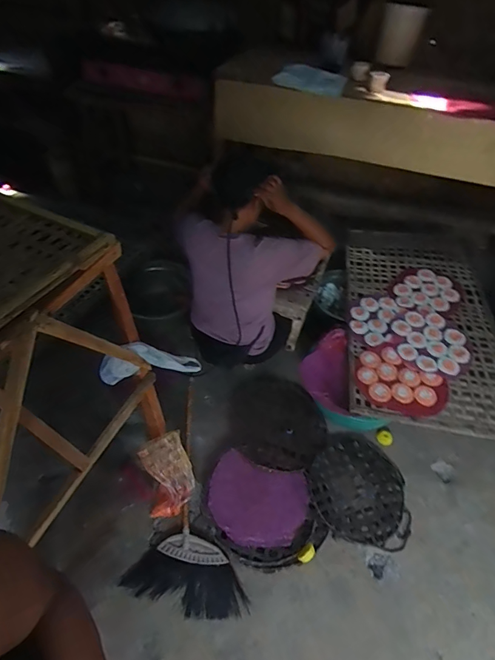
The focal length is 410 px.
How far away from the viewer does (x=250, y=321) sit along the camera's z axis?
4.922 ft

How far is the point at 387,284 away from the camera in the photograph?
188.6 cm

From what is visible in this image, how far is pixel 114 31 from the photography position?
215.9 centimetres

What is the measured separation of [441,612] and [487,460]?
608 mm

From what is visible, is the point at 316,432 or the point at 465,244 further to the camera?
the point at 465,244

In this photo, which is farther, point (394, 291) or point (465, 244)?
point (465, 244)

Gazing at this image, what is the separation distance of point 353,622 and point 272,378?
0.860 metres

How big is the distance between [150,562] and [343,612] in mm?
597

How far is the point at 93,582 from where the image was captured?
3.971ft

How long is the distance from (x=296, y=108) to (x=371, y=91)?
30.3 cm

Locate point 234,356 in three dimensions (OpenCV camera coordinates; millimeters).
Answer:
(-52, 105, 1624)

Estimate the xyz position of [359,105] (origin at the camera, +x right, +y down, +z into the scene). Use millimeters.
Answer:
(459, -919, 1671)

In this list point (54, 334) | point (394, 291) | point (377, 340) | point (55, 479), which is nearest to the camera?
point (54, 334)

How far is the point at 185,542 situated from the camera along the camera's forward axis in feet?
4.285

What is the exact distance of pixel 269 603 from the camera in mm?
1196

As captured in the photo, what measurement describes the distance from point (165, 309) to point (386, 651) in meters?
1.603

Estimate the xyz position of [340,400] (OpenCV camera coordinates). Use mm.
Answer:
(340, 258, 1500)

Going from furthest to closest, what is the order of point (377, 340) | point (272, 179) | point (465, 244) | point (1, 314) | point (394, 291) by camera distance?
point (465, 244), point (394, 291), point (377, 340), point (272, 179), point (1, 314)

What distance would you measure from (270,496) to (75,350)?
4.043ft

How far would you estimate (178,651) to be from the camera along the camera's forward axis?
1.116m

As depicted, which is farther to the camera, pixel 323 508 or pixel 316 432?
pixel 316 432

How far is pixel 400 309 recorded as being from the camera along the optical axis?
5.804ft

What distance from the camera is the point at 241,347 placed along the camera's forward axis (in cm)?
157.9
